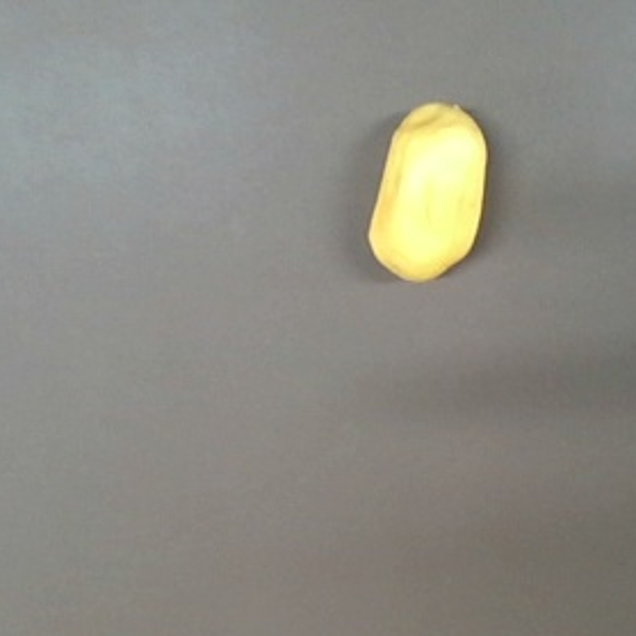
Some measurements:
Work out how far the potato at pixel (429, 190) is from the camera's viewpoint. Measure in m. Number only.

0.432

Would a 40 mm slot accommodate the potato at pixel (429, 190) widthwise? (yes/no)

No.

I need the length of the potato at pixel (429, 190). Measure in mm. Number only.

90

